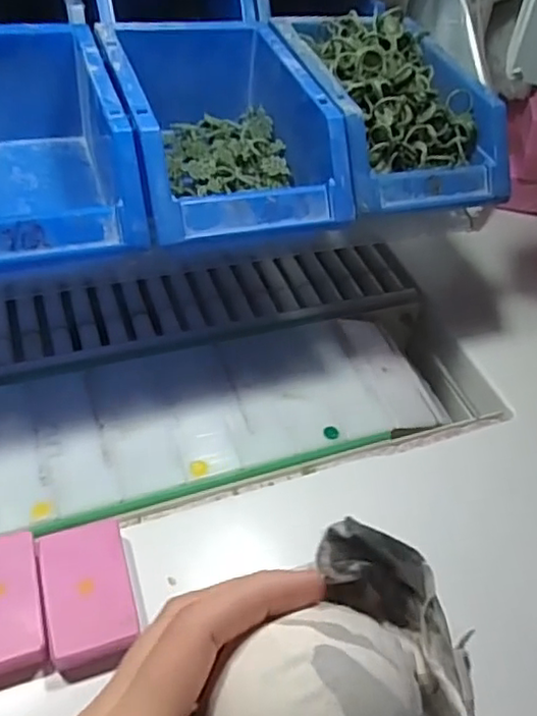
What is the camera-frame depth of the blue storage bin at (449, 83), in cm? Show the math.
Edges: (273, 20), (508, 196)
Real size across the line of sight ≈ 20.8 cm
Size in pixels = √((508 − 273)² + (196 − 20)²) = 294 px
Focal length ≈ 640 px
Depth = focal length × real size / size in pixels = 640 × 20.8 / 294 = 45.3 cm
